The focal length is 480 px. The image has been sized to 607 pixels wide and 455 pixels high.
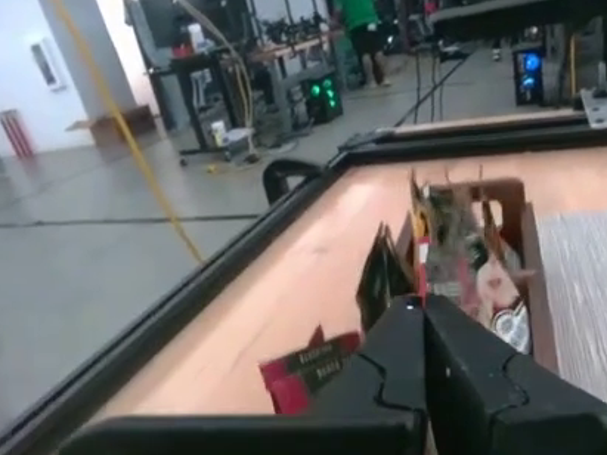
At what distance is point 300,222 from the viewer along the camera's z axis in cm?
46.8

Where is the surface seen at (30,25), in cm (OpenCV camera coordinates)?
(-287.7, -214.9, 548.4)

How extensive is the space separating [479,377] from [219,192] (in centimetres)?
353.6

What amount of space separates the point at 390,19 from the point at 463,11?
169.13 inches

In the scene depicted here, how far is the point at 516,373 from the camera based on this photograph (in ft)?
0.210

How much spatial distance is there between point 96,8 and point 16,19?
909mm

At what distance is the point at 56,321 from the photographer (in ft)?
7.592

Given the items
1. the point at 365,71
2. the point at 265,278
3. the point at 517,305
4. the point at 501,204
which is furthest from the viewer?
the point at 365,71

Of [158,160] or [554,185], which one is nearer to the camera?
[554,185]

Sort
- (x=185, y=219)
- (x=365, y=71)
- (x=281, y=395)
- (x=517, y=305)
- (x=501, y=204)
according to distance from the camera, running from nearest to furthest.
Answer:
1. (x=281, y=395)
2. (x=517, y=305)
3. (x=501, y=204)
4. (x=185, y=219)
5. (x=365, y=71)

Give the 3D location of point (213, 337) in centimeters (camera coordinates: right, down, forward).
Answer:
(-5.7, 7.2, 32.3)

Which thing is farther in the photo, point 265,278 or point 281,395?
point 265,278

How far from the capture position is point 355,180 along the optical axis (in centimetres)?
54.1

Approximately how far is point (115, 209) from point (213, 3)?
1977 millimetres

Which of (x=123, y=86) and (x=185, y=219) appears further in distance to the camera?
(x=123, y=86)

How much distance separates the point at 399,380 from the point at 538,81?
397.0 centimetres

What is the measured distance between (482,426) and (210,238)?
277.6 cm

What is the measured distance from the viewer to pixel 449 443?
0.079 m

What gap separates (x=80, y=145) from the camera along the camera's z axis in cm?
604.0

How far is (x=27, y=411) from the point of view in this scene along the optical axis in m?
0.272

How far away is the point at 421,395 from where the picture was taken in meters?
0.062

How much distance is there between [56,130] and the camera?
5832 millimetres

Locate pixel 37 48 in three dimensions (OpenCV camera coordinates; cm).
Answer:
(-284.3, -194.3, 556.4)
